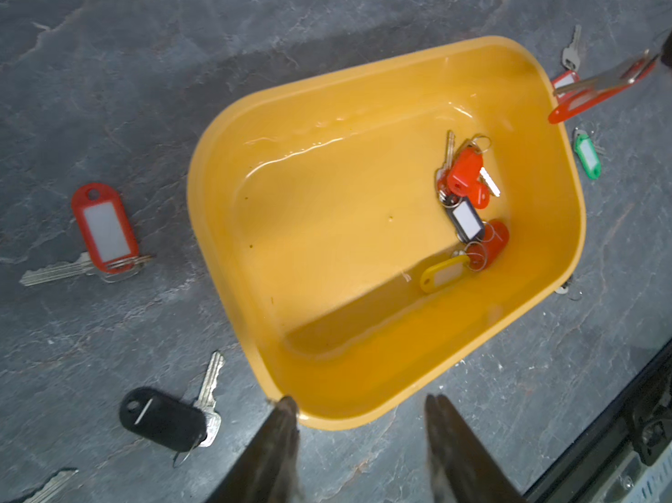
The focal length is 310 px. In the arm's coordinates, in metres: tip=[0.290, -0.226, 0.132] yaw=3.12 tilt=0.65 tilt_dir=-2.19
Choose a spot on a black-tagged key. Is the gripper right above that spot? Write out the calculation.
Black-tagged key: pixel (171, 423)
Spot straight below the gripper: (291, 324)
Gap right in the image ~ -0.069 m
Gap up in the image ~ -0.048 m
Image right, in the arm's axes = (cos(yaw), sin(yaw)) = (cos(3.12), sin(3.12)) = (-1.000, 0.022)
Image up, in the arm's axes = (-sin(yaw), cos(yaw)) = (-0.022, -1.000)
Move = gap right * image right + gap up * image up = -0.069 * (-1.000, 0.022) + (-0.048) * (-0.022, -1.000) = (0.070, 0.046) m
Target = tip + move = (0.290, -0.226) + (0.070, 0.046) = (0.360, -0.180) m
Length of the move = sqrt(0.070**2 + 0.046**2) = 0.084 m
Lined up (within 0.02 m)? 0.084 >= 0.02, so no
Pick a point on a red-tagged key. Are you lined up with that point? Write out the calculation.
Red-tagged key: pixel (463, 174)
Spot straight below the gripper: (291, 324)
Gap right in the image ~ 0.136 m
Gap up in the image ~ 0.105 m
Image right, in the arm's axes = (cos(yaw), sin(yaw)) = (cos(3.12), sin(3.12)) = (-1.000, 0.022)
Image up, in the arm's axes = (-sin(yaw), cos(yaw)) = (-0.022, -1.000)
Move = gap right * image right + gap up * image up = 0.136 * (-1.000, 0.022) + 0.105 * (-0.022, -1.000) = (-0.138, -0.102) m
Target = tip + move = (0.290, -0.226) + (-0.138, -0.102) = (0.152, -0.328) m
Length of the move = sqrt((-0.138)**2 + (-0.102)**2) = 0.172 m
Lined up (within 0.02 m)? 0.172 >= 0.02, so no
